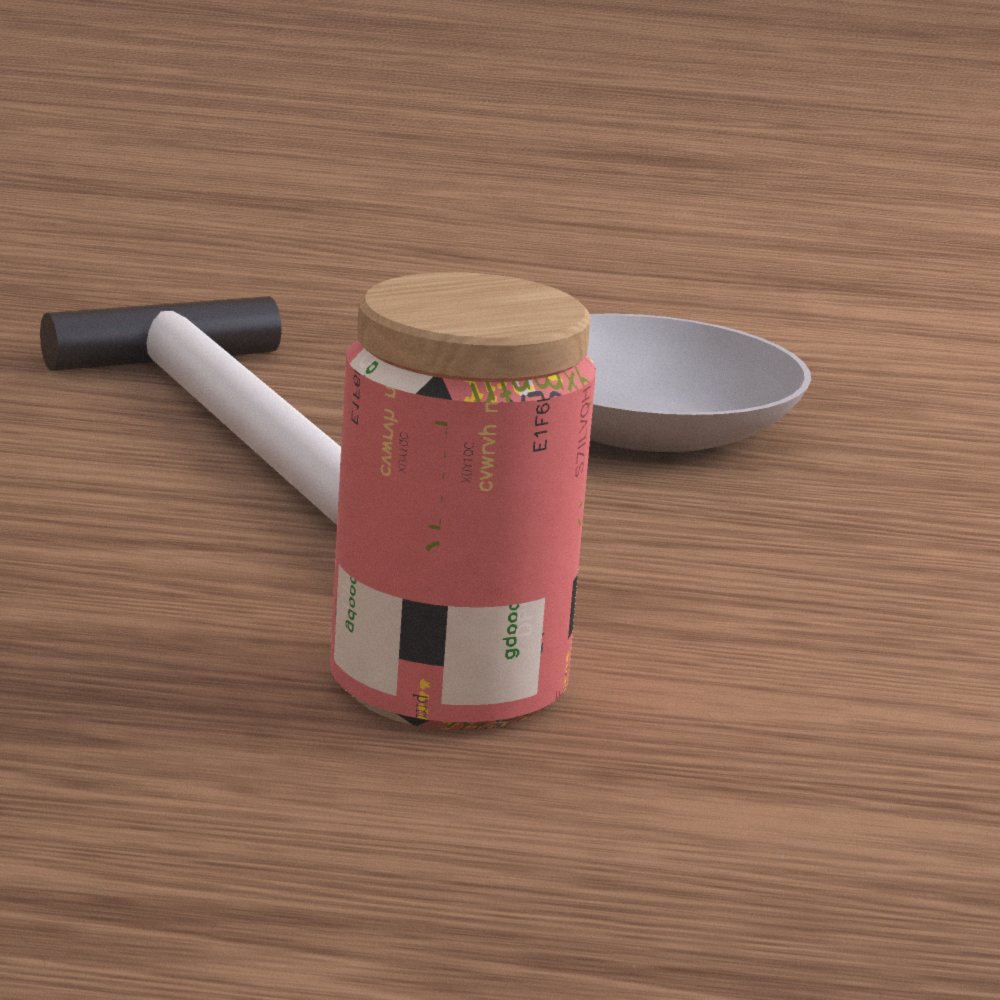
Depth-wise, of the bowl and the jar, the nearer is the jar.
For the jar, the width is 8.2 centimeters.
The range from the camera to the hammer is 113.7 centimeters.
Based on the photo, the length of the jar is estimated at 15.6 centimeters.
